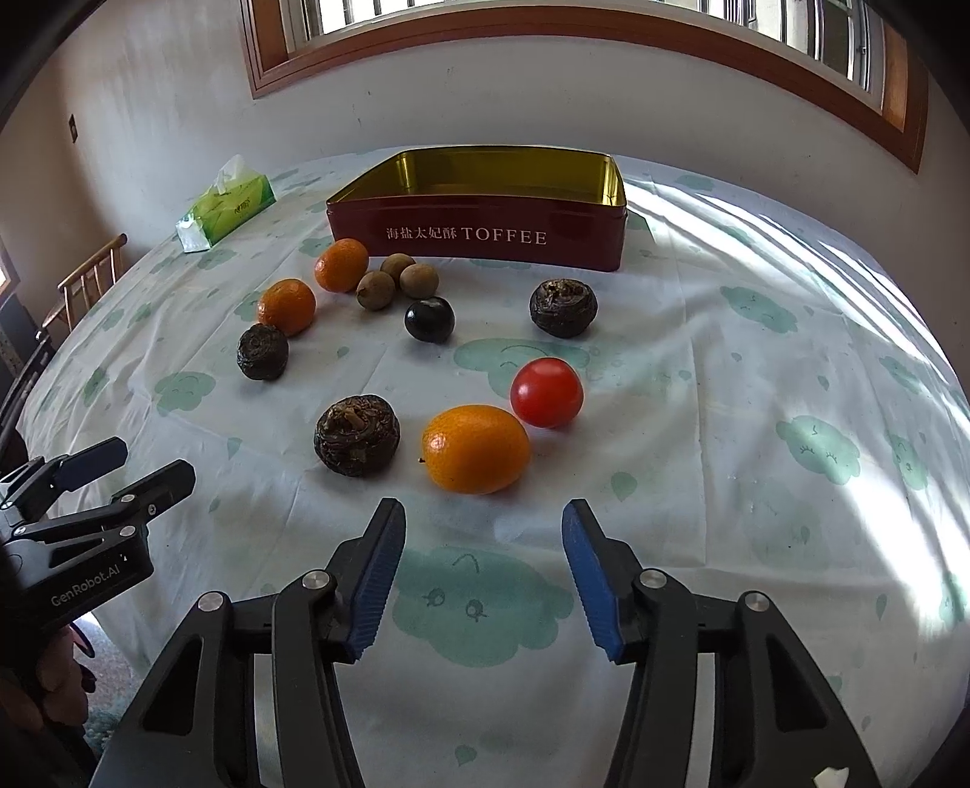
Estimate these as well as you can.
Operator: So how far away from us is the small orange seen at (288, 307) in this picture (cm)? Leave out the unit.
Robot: 20.5
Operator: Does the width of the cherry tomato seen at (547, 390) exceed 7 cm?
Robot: nope
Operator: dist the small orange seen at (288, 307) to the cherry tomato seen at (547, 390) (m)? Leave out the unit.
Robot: 0.168
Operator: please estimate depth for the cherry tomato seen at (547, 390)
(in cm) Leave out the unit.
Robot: 14.9
